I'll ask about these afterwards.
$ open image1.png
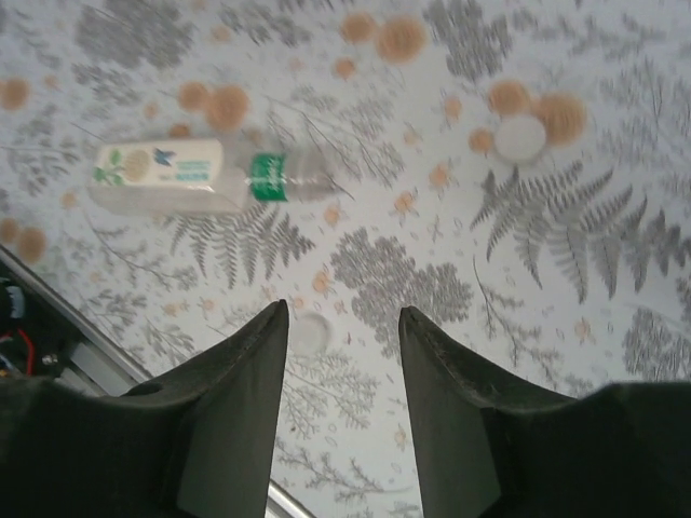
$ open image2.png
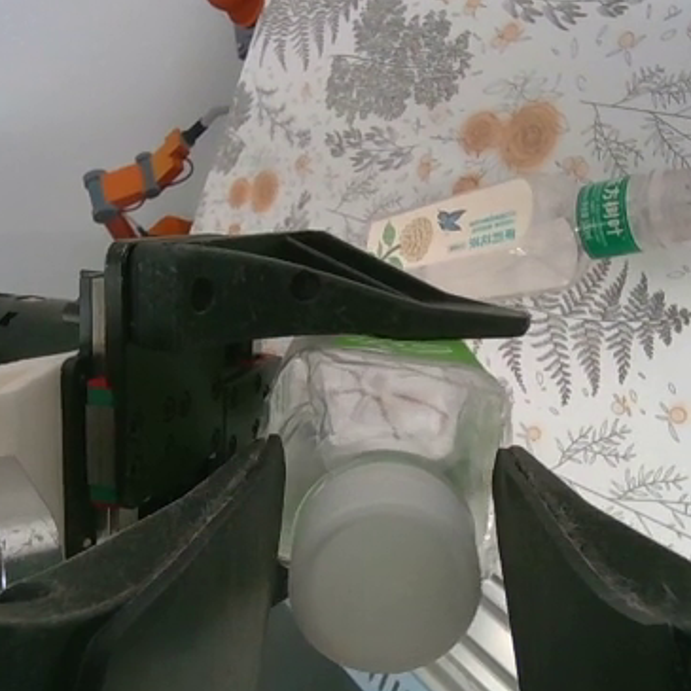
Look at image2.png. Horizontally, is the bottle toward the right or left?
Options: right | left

right

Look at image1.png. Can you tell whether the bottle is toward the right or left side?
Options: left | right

left

